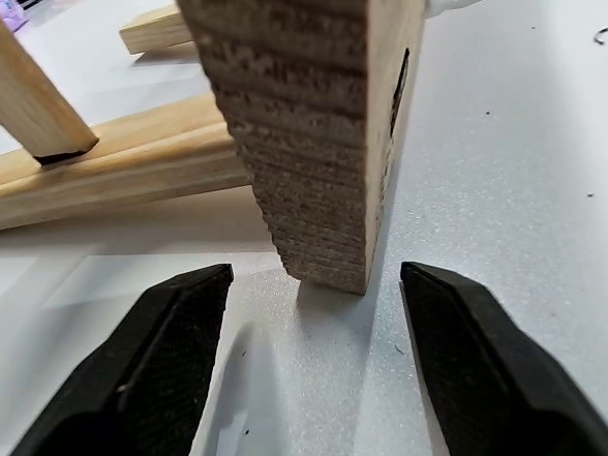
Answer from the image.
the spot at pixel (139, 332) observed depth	0.060 metres
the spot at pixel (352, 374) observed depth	0.086 metres
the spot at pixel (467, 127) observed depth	0.135 metres
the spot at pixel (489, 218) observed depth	0.105 metres
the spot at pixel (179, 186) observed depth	0.111 metres
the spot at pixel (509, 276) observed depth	0.092 metres
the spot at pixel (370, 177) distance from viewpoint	0.063 metres
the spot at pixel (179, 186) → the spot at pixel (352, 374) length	0.084 metres
